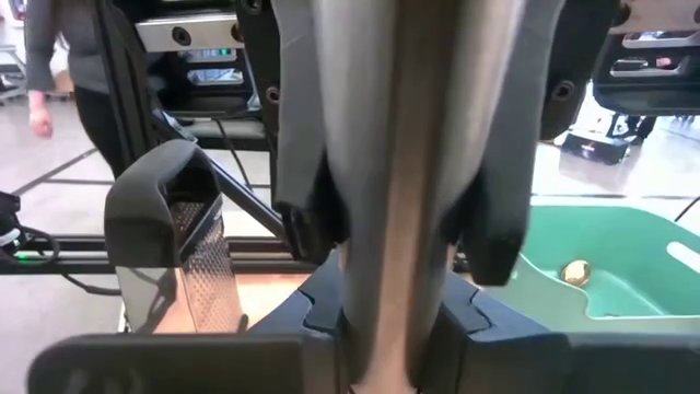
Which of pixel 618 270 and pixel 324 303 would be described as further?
pixel 618 270

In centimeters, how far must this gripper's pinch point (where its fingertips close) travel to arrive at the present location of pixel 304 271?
44.4

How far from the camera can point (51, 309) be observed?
1492 mm

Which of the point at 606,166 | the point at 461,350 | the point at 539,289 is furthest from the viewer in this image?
the point at 606,166

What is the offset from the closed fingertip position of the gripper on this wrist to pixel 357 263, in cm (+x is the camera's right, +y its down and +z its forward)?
(-0.9, -0.7, -4.4)

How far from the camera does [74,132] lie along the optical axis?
137.02 inches

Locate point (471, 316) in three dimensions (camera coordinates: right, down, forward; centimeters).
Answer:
(2.3, 2.1, 6.4)

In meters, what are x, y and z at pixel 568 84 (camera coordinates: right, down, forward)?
(0.058, -0.030, 0.092)

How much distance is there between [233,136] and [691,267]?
3.050ft

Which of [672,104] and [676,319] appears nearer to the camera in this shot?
[672,104]

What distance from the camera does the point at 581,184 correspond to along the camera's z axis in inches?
121.58

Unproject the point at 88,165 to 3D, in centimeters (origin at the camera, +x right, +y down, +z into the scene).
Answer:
(-205.9, -25.8, 279.7)

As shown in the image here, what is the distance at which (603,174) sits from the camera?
329.4 centimetres

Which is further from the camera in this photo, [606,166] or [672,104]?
[606,166]

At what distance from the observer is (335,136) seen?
0.054m

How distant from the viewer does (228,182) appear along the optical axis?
0.460 metres

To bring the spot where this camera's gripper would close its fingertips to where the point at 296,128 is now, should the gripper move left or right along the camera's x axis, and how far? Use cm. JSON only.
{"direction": "left", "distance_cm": 1.8}

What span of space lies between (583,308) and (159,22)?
43.8cm

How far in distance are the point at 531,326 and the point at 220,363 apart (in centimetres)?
5.2

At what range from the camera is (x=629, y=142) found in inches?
143.65

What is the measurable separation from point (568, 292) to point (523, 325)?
1.219 ft

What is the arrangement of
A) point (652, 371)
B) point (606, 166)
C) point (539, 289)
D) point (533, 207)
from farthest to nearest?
1. point (606, 166)
2. point (533, 207)
3. point (539, 289)
4. point (652, 371)

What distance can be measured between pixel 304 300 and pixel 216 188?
0.311 meters

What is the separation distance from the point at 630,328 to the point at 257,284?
46.5cm

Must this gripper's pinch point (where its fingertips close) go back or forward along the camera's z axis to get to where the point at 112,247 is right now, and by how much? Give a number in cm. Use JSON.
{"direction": "forward", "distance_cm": 15.0}

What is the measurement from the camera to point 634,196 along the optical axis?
2911 millimetres

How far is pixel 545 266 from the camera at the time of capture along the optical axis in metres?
0.565
